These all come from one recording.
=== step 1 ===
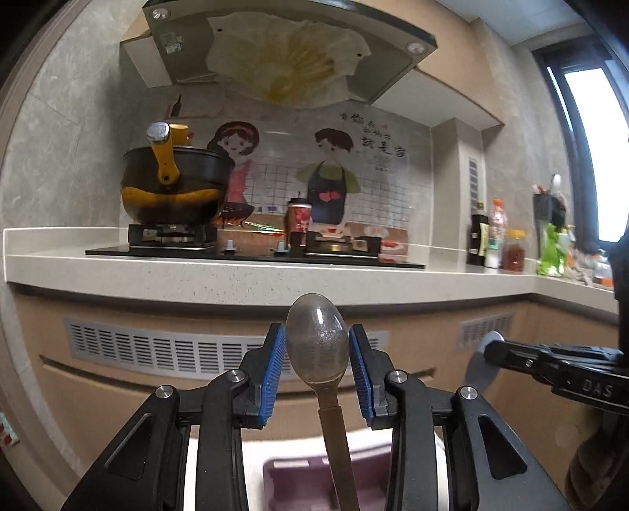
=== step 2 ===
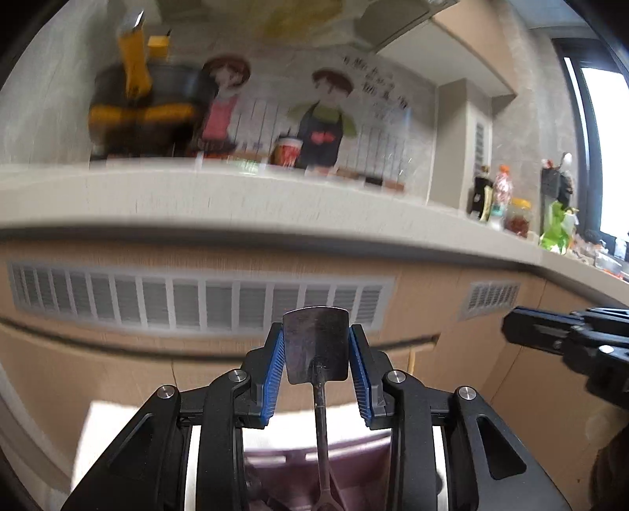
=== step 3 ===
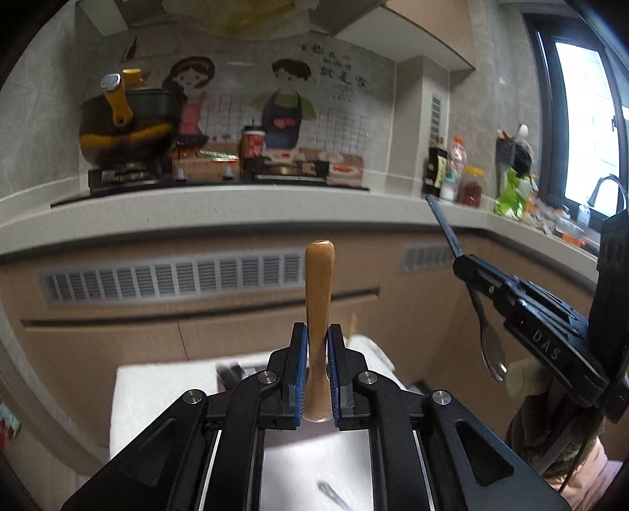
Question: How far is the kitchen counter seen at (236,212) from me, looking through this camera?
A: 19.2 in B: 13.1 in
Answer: B

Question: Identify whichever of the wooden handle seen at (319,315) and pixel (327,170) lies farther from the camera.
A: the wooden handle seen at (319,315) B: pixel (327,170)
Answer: B

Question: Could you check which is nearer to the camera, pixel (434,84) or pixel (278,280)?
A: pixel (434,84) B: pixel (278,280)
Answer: B

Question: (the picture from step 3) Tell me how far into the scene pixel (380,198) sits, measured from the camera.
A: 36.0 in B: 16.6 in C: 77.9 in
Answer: B

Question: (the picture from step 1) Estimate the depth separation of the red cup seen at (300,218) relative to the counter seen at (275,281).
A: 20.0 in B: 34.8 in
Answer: A

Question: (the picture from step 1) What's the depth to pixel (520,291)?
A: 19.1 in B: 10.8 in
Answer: A

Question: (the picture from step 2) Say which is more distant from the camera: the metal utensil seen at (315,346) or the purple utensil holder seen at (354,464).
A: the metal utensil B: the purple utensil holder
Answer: B

